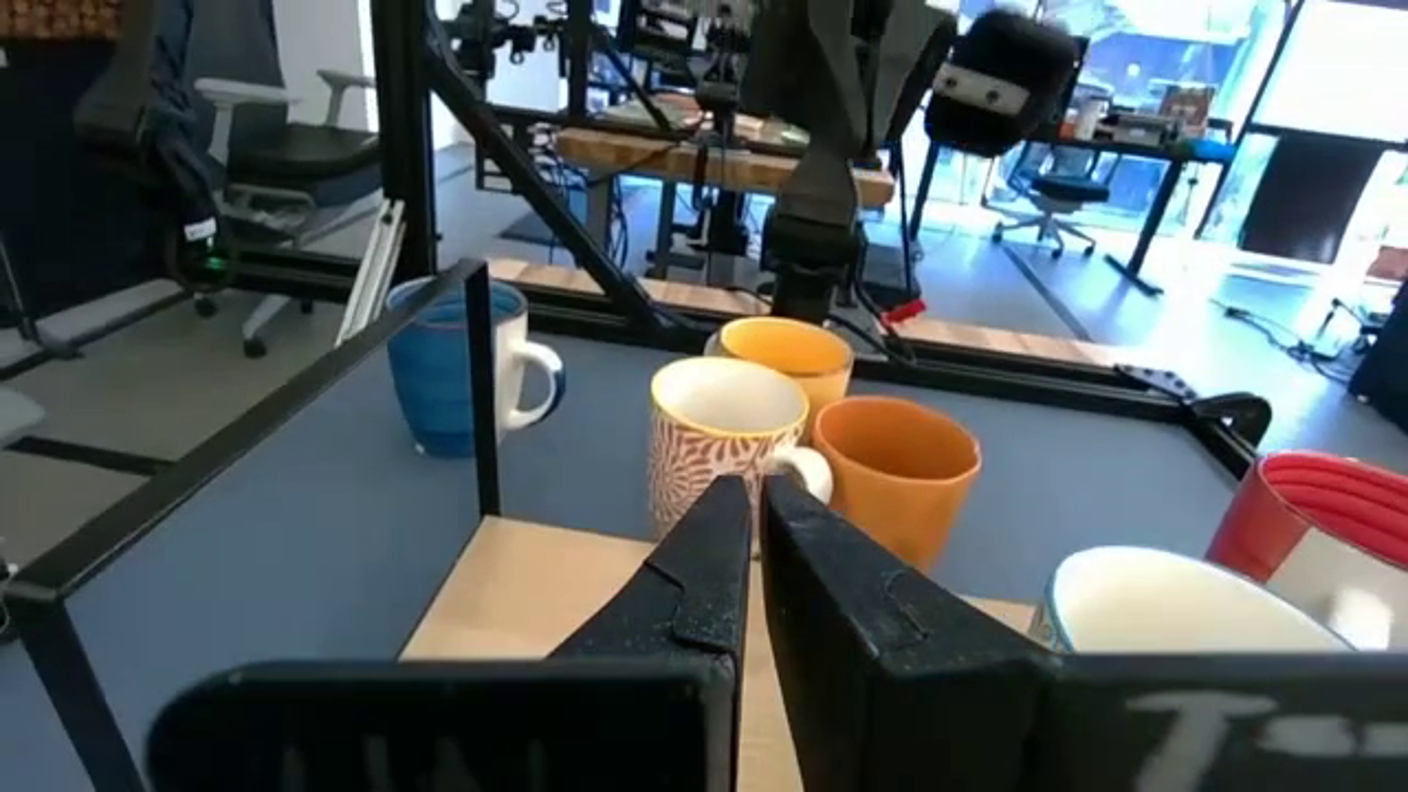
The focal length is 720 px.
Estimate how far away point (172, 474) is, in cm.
15.5
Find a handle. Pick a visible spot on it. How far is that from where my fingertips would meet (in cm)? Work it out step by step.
Where the fingertips would meet: pixel (769, 511), depth ≈ 10.9 cm
Handle: pixel (795, 458), depth ≈ 34.2 cm
Ahead = object depth − fingertip depth = 34.2 − 10.9 = 23.3 cm
Right of the fingertips ≈ 3.5 cm
Down from the fingertips ≈ 1.4 cm
Distance = √(ahead² + right² + down²) = √(23.3² + 3.5² + 1.4²) = 23.6 cm
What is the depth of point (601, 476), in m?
0.463
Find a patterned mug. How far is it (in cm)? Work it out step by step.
Location: (727, 405)
Edges: (649, 453), (806, 419)
Size in pixels = √((806 − 649)² + (453 − 419)²) = 161 px
True size ≈ 8.1 cm
Depth = focal length × true size / size in pixels = 720 × 8.1 / 161 = 36.2 cm
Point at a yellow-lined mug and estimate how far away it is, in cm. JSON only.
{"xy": [788, 344], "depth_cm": 45.9}
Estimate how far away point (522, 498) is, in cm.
43.3
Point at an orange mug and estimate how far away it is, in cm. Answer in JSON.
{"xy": [903, 452], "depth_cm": 40.0}
